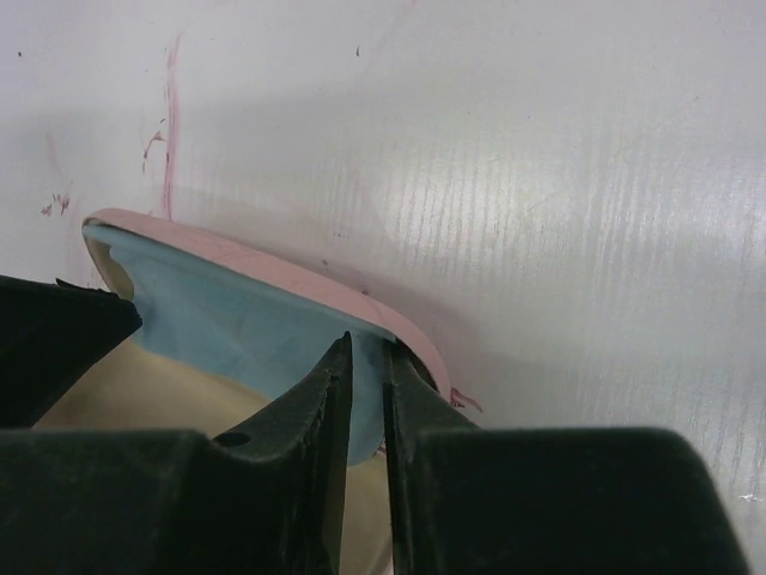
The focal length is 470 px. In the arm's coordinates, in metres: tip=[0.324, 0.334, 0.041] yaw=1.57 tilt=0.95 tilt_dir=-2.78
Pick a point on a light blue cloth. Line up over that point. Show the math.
Light blue cloth: pixel (217, 320)
Going straight down, the gripper lands at: (370, 351)
Gap right in the image ≈ -0.071 m
Gap up in the image ≈ 0.008 m
Image right, in the arm's axes = (cos(yaw), sin(yaw)) = (cos(1.57), sin(1.57)) = (0.001, 1.000)
Image up, in the arm's axes = (-sin(yaw), cos(yaw)) = (-1.000, 0.001)
Move = gap right · image right + gap up · image up = -0.071 · (0.001, 1.000) + 0.008 · (-1.000, 0.001) = (-0.008, -0.071) m
New position = tip + move = (0.324, 0.334) + (-0.008, -0.071) = (0.316, 0.263) m
Length of the move = √((-0.008)² + (-0.071)²) = 0.071 m
Already lined up (within 0.02 m)? 0.071 ≥ 0.02, so no
